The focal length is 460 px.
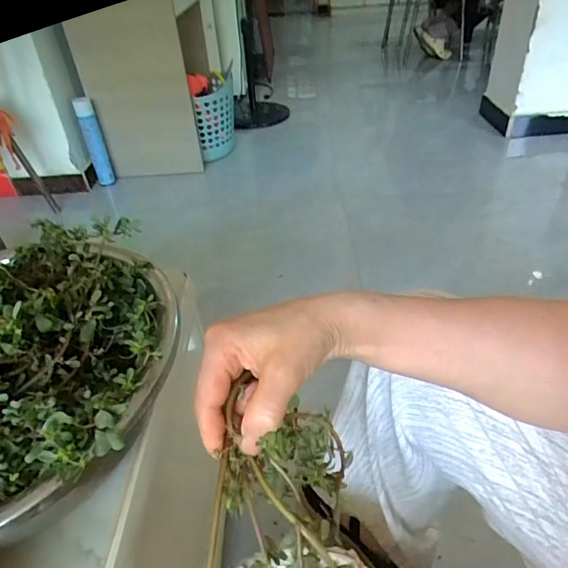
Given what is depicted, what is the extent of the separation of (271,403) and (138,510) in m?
0.36

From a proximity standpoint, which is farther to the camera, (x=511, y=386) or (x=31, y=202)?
(x=31, y=202)

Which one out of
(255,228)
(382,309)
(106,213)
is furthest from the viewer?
(106,213)

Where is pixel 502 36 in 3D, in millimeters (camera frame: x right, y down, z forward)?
(954, -1081, 1995)

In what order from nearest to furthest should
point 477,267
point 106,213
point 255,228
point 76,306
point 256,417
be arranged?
point 256,417, point 76,306, point 477,267, point 255,228, point 106,213

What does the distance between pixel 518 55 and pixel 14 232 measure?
88.48 inches

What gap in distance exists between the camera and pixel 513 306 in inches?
13.49

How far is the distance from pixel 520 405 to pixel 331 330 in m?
0.15

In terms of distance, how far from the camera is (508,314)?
0.34m

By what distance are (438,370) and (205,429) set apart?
172 millimetres

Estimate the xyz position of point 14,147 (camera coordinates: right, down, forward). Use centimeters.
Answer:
(-88.7, -45.1, 150.8)

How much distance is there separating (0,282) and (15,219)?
69.43 inches

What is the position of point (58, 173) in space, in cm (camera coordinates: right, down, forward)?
(-87.1, -42.5, 176.6)

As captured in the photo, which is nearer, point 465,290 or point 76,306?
point 76,306

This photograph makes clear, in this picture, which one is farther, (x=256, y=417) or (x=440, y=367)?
(x=440, y=367)

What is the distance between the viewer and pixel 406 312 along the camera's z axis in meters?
0.33

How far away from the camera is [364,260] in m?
1.48

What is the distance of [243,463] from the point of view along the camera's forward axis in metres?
0.28

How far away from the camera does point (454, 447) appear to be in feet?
1.31

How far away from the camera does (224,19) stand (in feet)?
8.19

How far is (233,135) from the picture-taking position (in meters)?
2.05

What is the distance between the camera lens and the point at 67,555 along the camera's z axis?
34.7 cm

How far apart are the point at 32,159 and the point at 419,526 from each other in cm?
172.0
